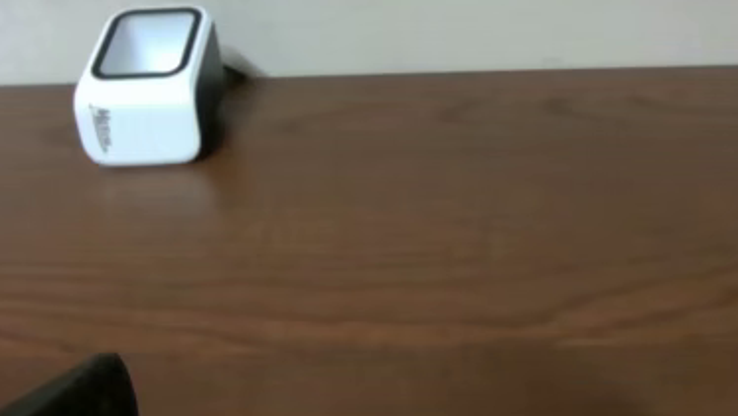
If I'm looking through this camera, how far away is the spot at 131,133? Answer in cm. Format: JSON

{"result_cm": 49.1}

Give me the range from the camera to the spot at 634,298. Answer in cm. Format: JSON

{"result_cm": 33.7}

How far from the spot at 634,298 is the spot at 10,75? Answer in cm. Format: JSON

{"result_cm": 62.1}

